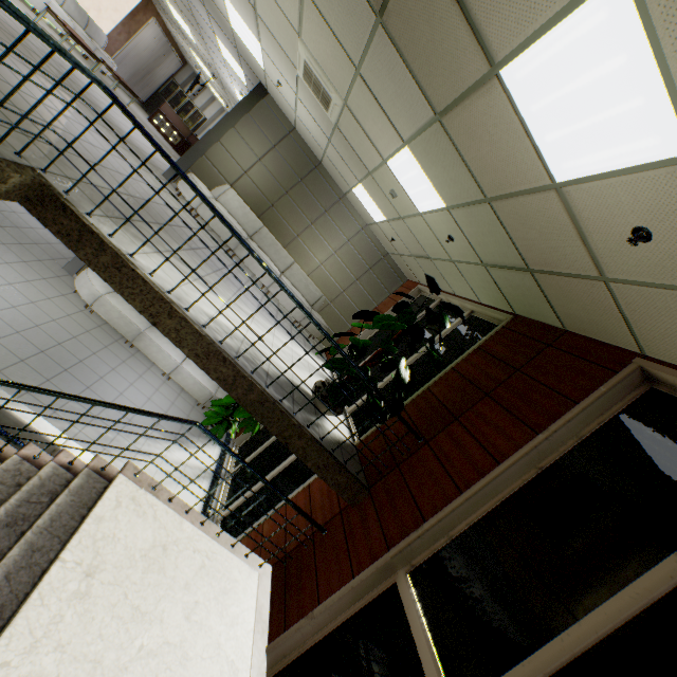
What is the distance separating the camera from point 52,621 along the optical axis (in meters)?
2.46

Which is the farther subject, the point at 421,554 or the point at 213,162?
the point at 213,162

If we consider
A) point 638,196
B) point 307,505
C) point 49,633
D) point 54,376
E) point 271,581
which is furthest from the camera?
point 54,376

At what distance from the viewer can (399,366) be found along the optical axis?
473 cm

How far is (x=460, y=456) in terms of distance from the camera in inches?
156

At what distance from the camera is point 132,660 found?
8.80 feet

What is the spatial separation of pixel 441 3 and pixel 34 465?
5.62 meters

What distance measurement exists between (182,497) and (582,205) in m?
7.63

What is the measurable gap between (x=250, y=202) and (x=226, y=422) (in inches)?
222

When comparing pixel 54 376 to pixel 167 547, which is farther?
pixel 54 376

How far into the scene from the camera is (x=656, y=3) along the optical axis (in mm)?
1533

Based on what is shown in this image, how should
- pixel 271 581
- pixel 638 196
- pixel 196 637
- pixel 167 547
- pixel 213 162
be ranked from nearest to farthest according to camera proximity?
pixel 638 196 < pixel 196 637 < pixel 167 547 < pixel 271 581 < pixel 213 162

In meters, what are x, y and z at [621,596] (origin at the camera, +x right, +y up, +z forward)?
(1.94, -1.77, 2.32)

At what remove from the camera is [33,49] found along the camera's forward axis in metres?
6.37

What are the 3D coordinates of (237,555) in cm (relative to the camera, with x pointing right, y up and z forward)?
(-129, -277, 431)

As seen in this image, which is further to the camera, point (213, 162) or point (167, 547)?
point (213, 162)

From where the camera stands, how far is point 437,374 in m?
5.43

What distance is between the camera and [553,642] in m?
2.37

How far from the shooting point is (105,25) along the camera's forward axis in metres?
12.5

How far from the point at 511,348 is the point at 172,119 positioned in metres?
17.6

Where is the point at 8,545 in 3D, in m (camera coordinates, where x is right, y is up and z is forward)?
(-2.77, -1.74, 2.84)

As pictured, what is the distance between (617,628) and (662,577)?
0.46 meters

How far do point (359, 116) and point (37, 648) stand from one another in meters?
6.43
